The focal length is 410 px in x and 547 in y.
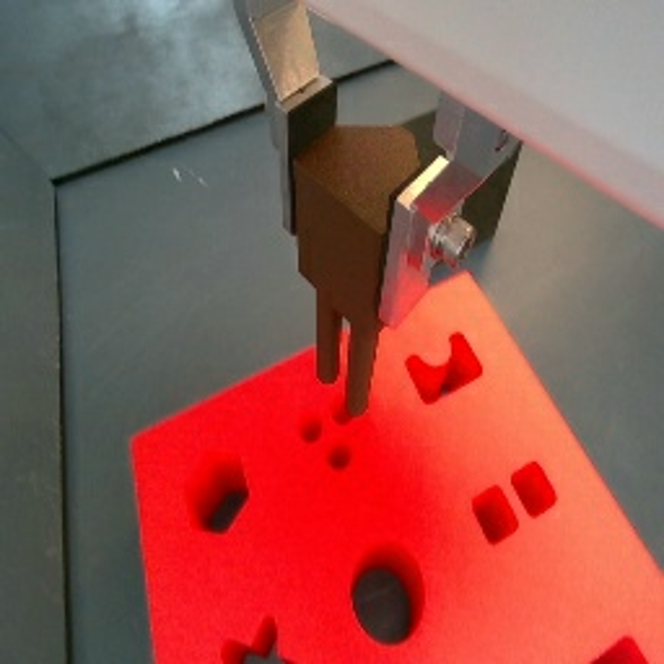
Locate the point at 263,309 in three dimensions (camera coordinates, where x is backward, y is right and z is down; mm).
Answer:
(-334, -50, -15)

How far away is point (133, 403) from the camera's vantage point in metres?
0.30

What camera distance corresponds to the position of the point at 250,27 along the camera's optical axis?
0.11 m

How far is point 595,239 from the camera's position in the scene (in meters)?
0.35

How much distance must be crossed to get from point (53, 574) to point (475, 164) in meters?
0.28

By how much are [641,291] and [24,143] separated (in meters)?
0.57

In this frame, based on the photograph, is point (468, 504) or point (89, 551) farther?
point (89, 551)

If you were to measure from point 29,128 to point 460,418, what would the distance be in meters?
0.44

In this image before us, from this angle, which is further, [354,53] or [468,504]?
[354,53]

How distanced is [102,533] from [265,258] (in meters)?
0.20

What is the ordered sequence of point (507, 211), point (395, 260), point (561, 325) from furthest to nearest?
point (507, 211)
point (561, 325)
point (395, 260)

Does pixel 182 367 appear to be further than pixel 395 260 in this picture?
Yes

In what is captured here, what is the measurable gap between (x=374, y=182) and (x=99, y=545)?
0.24 meters

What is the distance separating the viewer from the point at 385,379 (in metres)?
0.24

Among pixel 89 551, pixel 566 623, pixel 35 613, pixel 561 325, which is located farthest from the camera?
pixel 561 325

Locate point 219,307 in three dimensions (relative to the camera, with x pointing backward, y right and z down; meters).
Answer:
(-0.336, -0.087, -0.017)

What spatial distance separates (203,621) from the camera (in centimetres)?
19.0

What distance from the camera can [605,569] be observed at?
193mm

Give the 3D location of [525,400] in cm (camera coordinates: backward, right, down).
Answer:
(-23.4, 11.6, 2.9)

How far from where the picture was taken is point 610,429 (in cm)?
27.8

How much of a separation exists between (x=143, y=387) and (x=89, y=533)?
82 mm

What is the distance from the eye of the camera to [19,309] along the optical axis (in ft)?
0.99

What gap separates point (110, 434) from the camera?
289 millimetres
